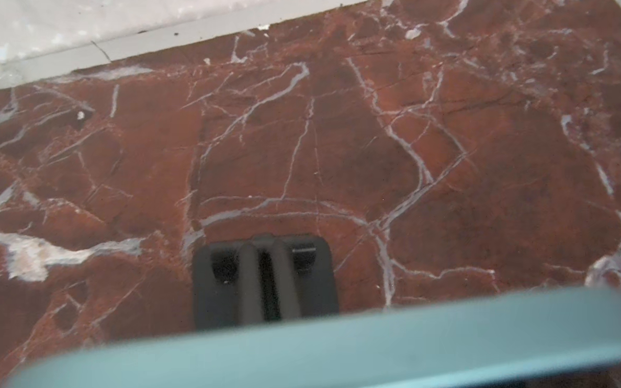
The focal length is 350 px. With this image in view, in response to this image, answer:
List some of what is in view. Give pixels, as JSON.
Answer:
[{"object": "teal-edged phone", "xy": [320, 370]}, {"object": "black stand", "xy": [265, 277]}]

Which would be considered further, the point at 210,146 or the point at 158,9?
the point at 158,9

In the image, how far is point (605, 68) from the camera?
27.5 cm

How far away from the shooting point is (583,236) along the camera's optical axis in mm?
217

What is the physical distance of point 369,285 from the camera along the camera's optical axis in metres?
0.19

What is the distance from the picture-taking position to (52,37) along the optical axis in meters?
0.23

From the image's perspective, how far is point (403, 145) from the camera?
0.23 m

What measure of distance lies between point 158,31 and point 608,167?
0.31 m

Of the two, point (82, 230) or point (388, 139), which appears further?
point (388, 139)

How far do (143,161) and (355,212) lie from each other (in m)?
0.12

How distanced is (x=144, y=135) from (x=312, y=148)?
0.10m

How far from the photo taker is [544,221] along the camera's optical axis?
8.54 inches

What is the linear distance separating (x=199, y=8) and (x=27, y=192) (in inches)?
6.33

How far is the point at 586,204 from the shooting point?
8.90 inches

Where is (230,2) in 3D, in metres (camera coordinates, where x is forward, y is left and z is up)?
(0.269, 0.058, 0.128)

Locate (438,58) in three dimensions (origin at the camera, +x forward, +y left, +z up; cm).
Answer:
(25.7, -8.6, 8.5)

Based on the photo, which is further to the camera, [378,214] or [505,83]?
[505,83]

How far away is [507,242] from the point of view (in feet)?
0.68
